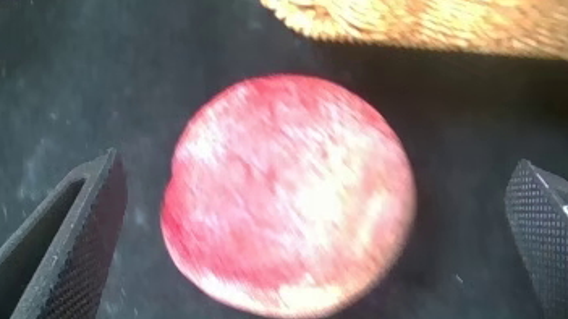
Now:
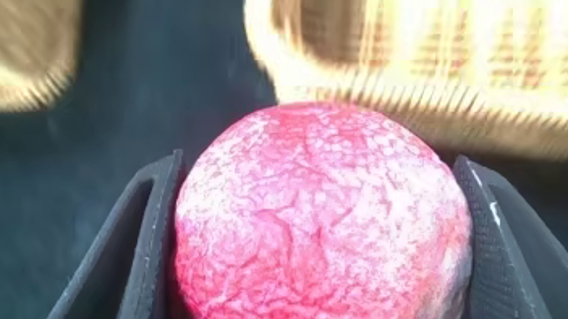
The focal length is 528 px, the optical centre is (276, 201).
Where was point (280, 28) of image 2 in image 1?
out of view
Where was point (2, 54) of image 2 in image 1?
out of view
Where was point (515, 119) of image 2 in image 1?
out of view
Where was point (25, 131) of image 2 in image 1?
out of view
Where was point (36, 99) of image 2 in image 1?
out of view
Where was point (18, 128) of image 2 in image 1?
out of view
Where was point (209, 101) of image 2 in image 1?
out of view
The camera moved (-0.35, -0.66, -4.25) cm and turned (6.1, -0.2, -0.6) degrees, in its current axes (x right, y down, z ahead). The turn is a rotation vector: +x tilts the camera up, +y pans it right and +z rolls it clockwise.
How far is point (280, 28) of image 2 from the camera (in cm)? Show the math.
In image 1: out of view, so can't triangulate
Depth by eye ≈ 16.4 cm
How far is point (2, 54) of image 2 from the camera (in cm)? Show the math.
In image 1: out of view, so can't triangulate
Depth by eye ≈ 19.9 cm
